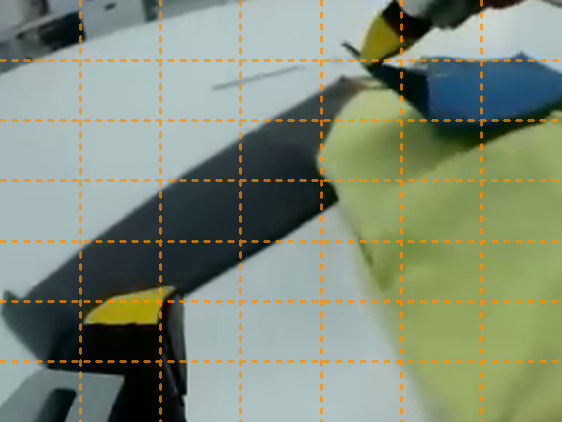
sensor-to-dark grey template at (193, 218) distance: 326 millimetres
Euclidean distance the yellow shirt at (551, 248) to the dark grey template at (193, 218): 265 millimetres
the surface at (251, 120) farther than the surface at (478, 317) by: 238 millimetres
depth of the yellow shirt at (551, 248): 214 millimetres
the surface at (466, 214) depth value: 257 millimetres
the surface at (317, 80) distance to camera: 490 millimetres
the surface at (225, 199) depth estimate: 337 millimetres
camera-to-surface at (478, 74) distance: 406 millimetres
